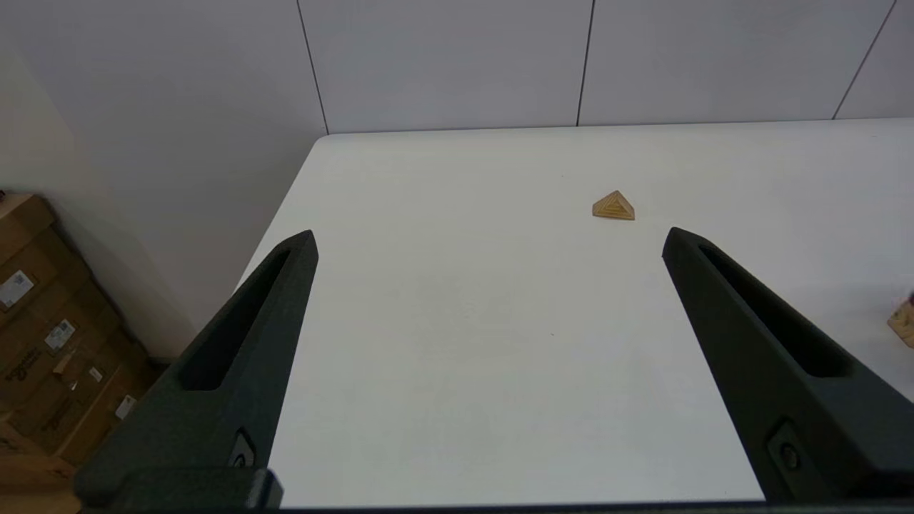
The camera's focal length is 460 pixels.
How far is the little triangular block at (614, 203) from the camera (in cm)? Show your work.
Physical size ≈ 4.0 cm
Opposite edges: (596, 202), (631, 205)
Apparent size = sqrt((631 - 596)^2 + (205 - 202)^2) = 35 px
Distance from the camera = focal length * physical size / apparent size = 460 * 4.0 / 35 = 52.6 cm
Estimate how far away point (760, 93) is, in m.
0.689
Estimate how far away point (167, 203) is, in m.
0.838
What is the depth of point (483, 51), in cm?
64.5
